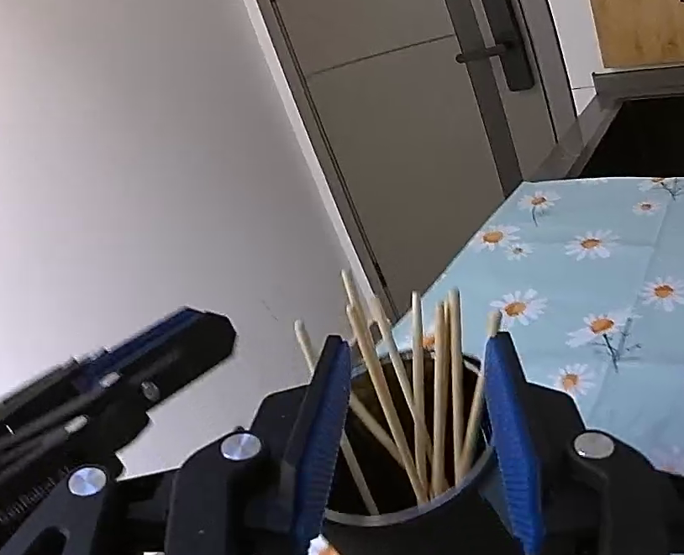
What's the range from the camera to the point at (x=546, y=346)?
Maybe 44.9 centimetres.
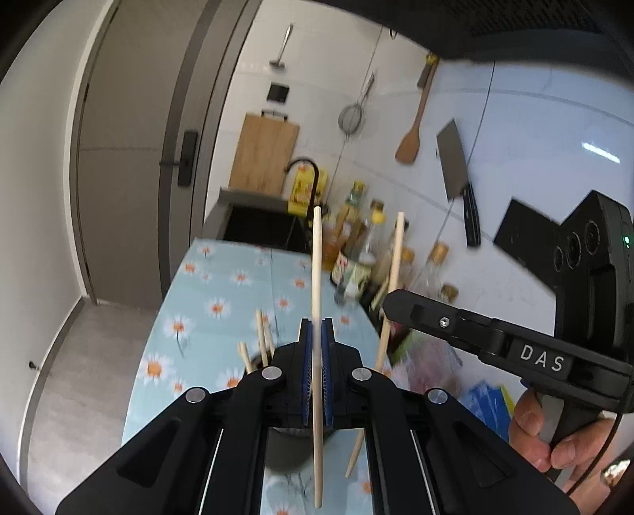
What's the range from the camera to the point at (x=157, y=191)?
Maybe 102.0 centimetres.
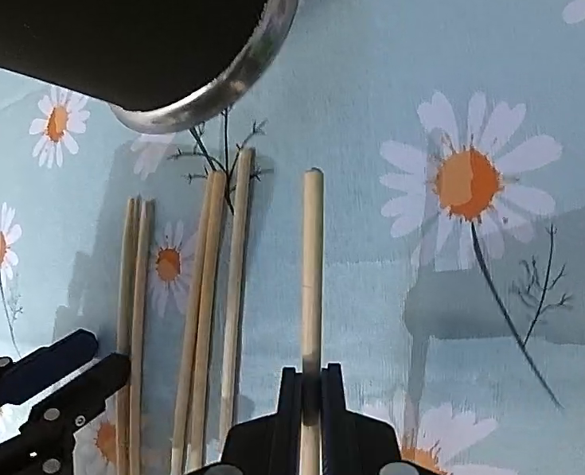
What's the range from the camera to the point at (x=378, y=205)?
Maybe 17.1 centimetres.
